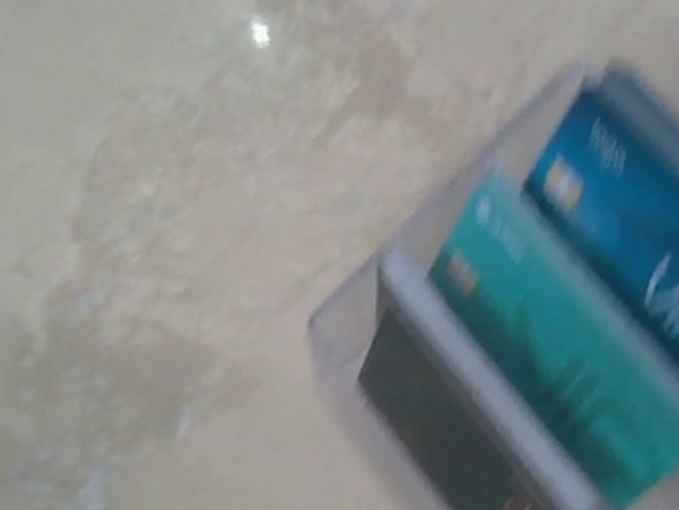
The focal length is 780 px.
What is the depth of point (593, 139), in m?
0.188
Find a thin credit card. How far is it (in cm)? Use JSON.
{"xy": [585, 368], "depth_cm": 19.0}
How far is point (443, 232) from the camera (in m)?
0.237
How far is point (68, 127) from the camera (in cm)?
30.7
